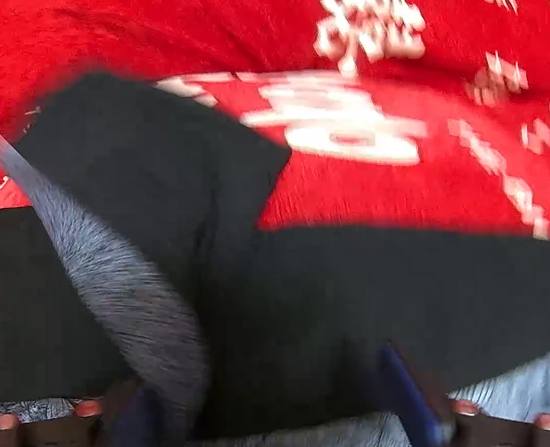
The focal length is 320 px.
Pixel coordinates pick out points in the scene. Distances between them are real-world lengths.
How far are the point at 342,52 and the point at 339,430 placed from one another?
0.493 m

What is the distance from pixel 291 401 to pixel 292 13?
1.552ft

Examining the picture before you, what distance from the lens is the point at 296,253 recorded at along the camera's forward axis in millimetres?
174

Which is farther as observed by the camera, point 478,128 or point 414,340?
point 478,128

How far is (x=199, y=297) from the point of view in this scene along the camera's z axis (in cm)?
15.7

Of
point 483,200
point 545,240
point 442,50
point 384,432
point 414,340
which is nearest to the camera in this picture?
point 384,432

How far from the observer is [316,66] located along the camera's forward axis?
465 millimetres

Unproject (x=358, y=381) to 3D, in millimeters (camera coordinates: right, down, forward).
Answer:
(40, 73, 133)

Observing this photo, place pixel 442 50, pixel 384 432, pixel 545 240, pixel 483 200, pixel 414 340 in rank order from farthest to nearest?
1. pixel 442 50
2. pixel 483 200
3. pixel 545 240
4. pixel 414 340
5. pixel 384 432

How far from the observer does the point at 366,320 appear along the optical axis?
15.1 centimetres

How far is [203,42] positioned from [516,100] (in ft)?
2.120

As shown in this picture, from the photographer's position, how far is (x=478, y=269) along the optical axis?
0.171m

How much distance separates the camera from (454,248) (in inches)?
7.10

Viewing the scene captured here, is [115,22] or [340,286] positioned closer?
[340,286]

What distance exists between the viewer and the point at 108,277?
0.123 metres

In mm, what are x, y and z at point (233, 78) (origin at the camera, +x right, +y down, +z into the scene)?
(-63, -229, 460)

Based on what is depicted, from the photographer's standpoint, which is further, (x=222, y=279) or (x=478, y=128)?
(x=478, y=128)

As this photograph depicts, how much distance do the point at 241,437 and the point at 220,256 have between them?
96 millimetres

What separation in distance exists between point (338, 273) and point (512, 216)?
0.635 feet

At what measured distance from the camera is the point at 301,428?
0.394 feet

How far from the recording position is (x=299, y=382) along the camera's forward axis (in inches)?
5.19

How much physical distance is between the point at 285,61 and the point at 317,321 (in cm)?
42.7

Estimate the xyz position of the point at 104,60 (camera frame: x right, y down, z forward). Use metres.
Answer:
(-0.248, -0.249, 0.379)
